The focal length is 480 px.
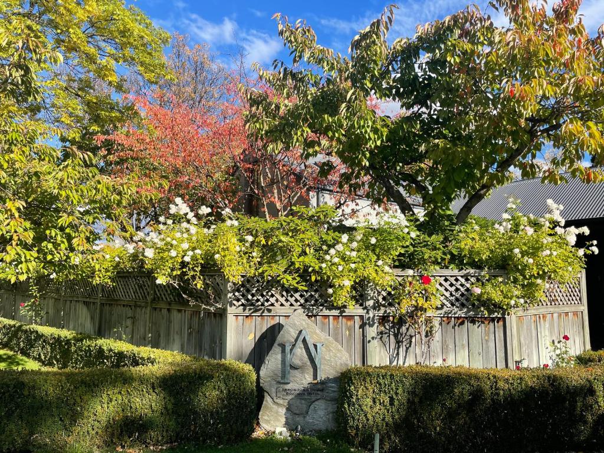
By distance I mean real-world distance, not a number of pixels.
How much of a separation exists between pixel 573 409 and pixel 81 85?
1575cm

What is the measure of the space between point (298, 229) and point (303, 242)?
24 centimetres

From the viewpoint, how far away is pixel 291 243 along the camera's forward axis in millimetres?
6145

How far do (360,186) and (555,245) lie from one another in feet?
12.2

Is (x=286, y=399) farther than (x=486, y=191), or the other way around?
(x=486, y=191)

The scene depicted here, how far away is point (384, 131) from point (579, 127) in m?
2.56

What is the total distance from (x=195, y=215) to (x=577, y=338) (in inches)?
384

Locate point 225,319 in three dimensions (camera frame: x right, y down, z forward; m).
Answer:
(-1.02, 1.23, 6.32)

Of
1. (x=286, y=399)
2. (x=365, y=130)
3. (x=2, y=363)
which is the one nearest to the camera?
(x=286, y=399)

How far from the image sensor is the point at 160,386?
5137 millimetres

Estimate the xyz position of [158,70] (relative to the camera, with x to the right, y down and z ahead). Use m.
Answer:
(-4.58, -4.97, 15.19)

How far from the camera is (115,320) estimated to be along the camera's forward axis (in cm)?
934

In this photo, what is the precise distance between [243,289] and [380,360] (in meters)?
2.05

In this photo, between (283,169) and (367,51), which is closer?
(367,51)

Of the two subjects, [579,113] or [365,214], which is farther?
[365,214]

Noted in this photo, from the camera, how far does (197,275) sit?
6.54 meters

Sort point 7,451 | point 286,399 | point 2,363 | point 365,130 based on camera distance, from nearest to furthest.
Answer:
point 7,451, point 286,399, point 365,130, point 2,363

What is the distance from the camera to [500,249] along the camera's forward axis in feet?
21.5

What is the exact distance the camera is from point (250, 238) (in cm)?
617

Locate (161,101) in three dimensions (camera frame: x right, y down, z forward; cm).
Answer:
(-524, -466, 1781)

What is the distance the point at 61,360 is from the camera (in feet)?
31.5

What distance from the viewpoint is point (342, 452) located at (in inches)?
193

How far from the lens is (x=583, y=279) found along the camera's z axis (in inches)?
314
